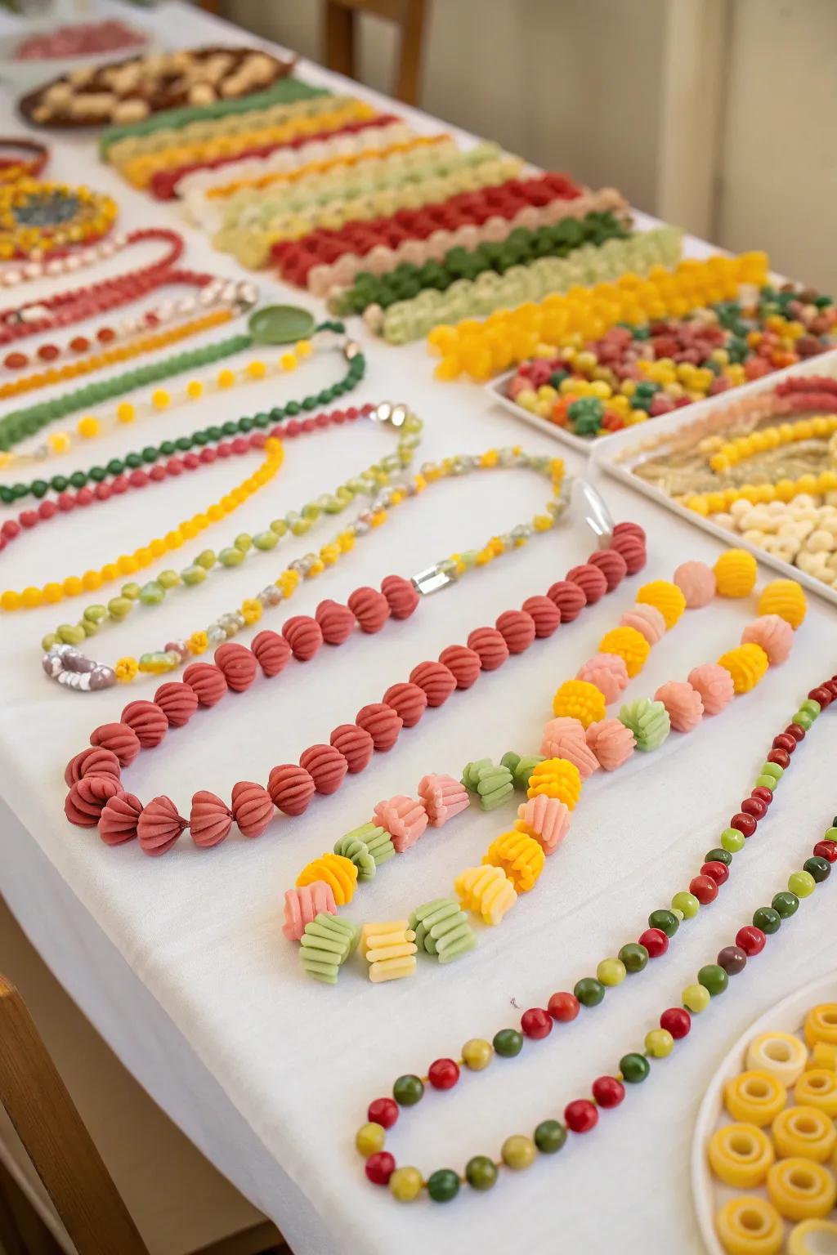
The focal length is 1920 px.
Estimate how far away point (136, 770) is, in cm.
73.4
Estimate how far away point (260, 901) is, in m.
0.678
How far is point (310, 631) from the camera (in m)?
0.782
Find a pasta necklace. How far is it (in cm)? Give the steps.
Position in the image: (545, 768)
Edges: (307, 971), (785, 580)
Size in pixels = sqrt((785 - 307)**2 + (971 - 580)**2) = 618 px
Real size ~ 23.0 cm
Depth = focal length * real size / size in pixels = 1920 * 23.0 / 618 = 71.5 cm
